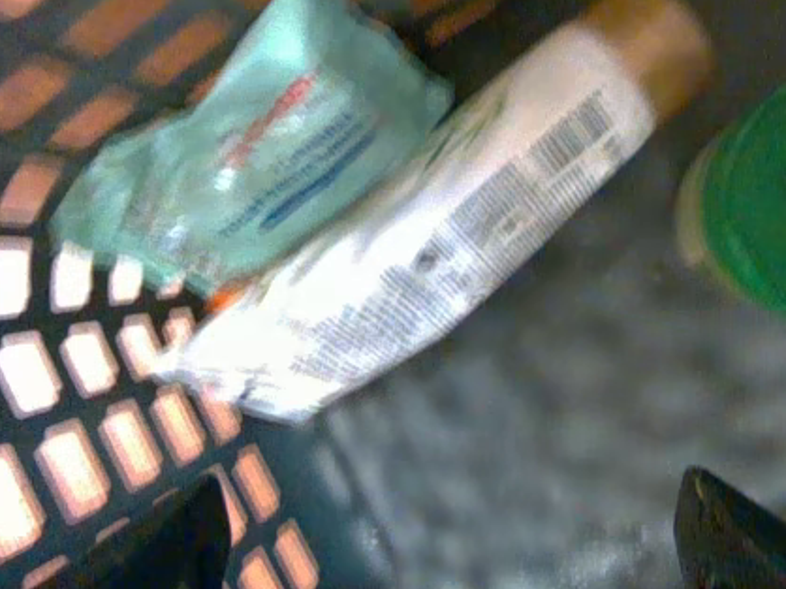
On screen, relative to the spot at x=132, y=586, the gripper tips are higher.
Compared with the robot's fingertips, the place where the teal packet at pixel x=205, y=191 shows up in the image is higher.
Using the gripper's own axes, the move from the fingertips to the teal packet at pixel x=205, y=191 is 8 cm to the left, 2 cm up and 11 cm forward.
